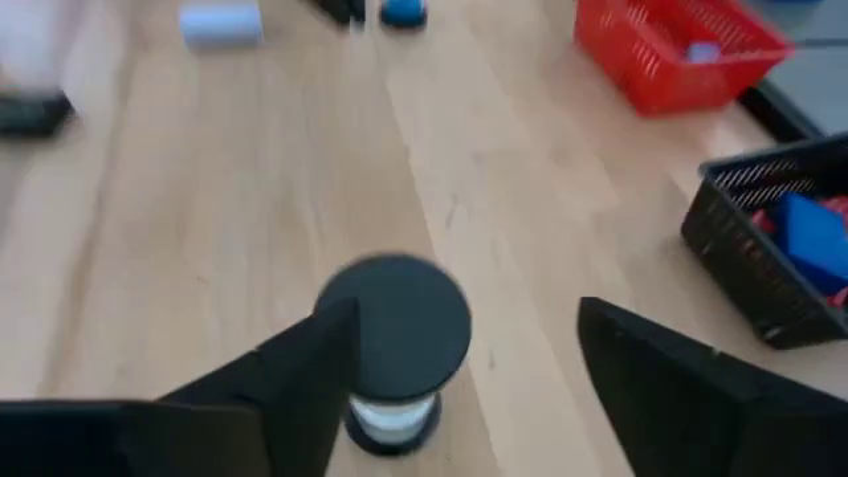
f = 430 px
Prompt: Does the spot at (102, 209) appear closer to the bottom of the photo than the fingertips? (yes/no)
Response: no

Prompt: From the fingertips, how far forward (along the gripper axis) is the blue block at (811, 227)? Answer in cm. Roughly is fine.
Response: 14 cm

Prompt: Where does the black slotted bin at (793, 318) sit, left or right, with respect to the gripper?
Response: right

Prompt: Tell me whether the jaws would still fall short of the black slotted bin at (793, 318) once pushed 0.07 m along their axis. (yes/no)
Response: yes

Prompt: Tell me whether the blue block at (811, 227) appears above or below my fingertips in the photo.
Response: above

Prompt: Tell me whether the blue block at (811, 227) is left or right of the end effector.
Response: right

